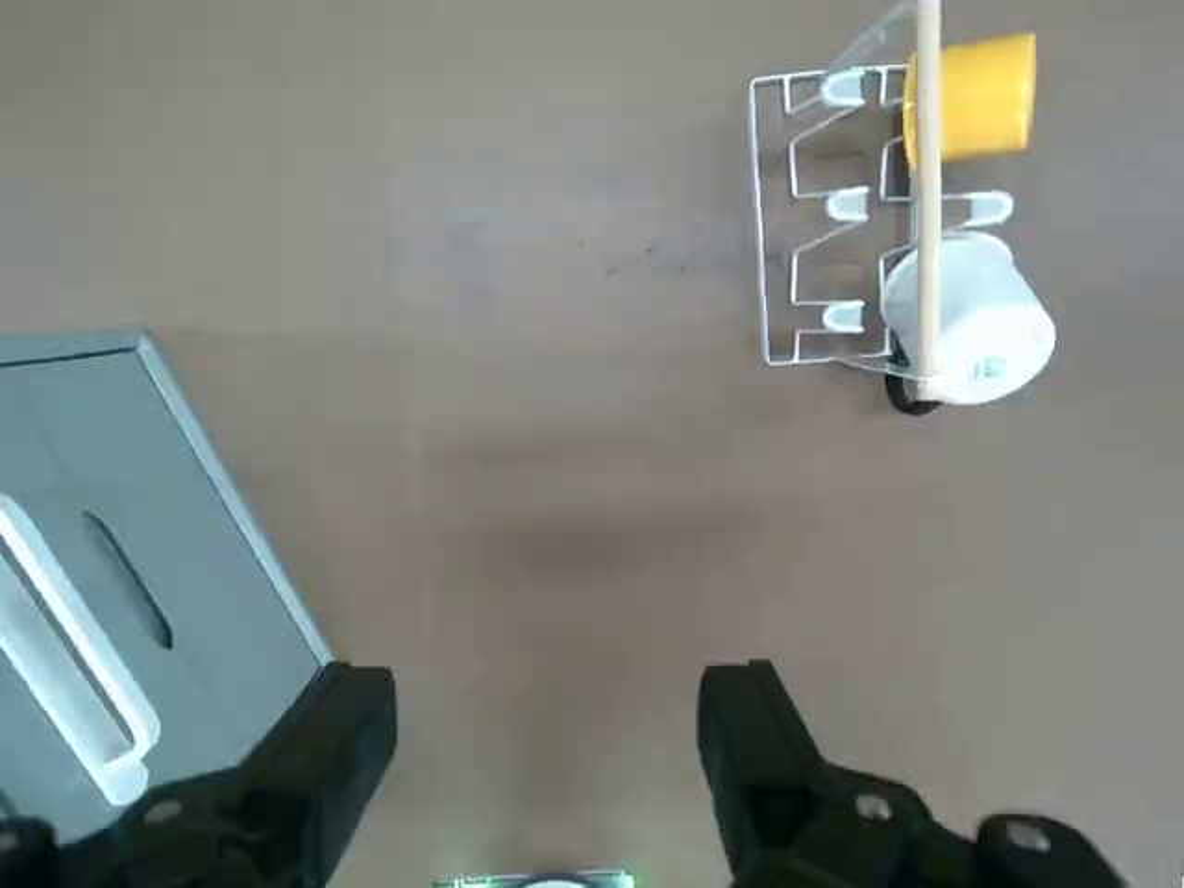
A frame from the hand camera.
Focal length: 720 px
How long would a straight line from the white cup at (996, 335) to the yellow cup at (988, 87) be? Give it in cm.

15.1 cm

